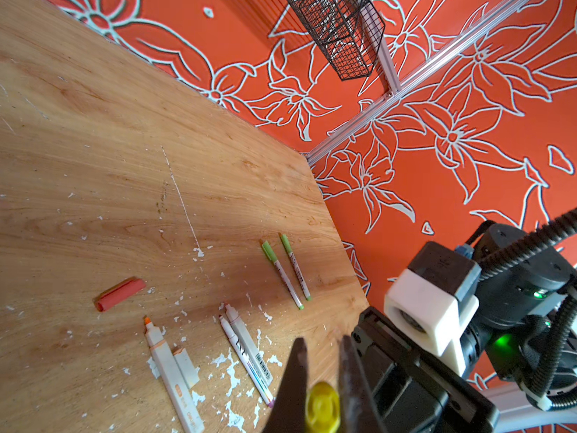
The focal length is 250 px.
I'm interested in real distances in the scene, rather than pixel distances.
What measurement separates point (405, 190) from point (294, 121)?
42.9 centimetres

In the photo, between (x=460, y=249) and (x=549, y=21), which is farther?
(x=549, y=21)

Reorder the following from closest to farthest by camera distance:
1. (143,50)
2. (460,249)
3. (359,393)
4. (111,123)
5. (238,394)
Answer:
(359,393) < (460,249) < (238,394) < (111,123) < (143,50)

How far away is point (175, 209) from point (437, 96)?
834 mm

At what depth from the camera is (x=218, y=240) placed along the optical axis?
412 mm

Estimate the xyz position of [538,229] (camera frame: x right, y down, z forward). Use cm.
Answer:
(13.4, 0.7, 11.7)

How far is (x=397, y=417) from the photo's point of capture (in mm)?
147

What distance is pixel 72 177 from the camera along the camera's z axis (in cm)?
29.9

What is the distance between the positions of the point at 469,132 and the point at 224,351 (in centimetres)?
83.3

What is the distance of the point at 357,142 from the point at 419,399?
0.862m

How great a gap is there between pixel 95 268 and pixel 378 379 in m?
0.280

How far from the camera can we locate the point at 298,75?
66.2 cm

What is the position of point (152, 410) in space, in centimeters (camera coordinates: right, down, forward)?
(-12.4, 16.8, 25.3)

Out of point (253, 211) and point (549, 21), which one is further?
point (549, 21)

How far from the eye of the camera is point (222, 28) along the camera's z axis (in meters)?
0.507

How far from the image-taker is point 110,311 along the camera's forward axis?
266 millimetres

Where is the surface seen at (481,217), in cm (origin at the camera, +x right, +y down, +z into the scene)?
(56.2, 0.3, 65.9)

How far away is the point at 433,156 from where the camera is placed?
0.746 metres

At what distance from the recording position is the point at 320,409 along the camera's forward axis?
0.078 metres

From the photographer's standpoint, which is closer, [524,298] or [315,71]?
[524,298]

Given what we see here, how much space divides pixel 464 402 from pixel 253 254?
0.358 metres

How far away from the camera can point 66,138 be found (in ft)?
1.030

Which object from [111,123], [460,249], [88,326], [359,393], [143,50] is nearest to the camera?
[359,393]
